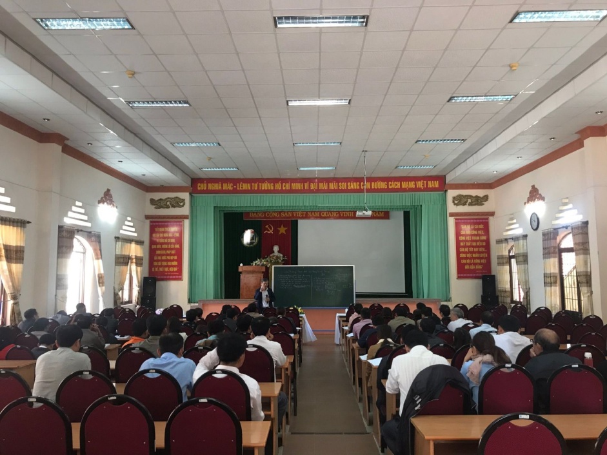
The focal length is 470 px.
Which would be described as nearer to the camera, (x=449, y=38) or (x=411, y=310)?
(x=449, y=38)

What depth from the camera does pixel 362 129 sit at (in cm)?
884

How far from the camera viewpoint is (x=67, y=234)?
29.5 ft

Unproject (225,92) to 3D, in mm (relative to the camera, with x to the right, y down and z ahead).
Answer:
(-1157, -2003, 6934)

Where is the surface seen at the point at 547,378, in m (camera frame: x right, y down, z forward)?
(1.70, 1.05, 3.24)

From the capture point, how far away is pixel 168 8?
4.69 m

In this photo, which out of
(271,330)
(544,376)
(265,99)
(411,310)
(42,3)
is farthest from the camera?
(411,310)

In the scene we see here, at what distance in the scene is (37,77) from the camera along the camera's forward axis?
5983mm

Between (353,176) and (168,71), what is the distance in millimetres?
7855

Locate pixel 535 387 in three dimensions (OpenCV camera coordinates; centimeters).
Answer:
(152, 105, 306)

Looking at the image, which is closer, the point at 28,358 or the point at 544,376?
the point at 544,376

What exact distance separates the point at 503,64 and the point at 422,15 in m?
1.83

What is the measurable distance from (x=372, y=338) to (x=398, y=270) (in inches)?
414

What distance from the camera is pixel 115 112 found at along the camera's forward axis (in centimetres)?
821

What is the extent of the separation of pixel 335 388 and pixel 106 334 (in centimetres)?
318

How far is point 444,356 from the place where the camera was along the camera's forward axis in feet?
14.6

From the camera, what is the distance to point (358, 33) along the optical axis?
5.23 metres

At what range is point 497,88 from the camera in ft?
22.7

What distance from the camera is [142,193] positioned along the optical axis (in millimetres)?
13300

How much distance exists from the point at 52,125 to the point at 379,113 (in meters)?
5.51

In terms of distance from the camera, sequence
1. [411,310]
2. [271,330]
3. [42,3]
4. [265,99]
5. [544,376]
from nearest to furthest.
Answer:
[544,376]
[42,3]
[271,330]
[265,99]
[411,310]

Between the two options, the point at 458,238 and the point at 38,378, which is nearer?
the point at 38,378

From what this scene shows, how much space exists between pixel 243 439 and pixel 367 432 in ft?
8.22
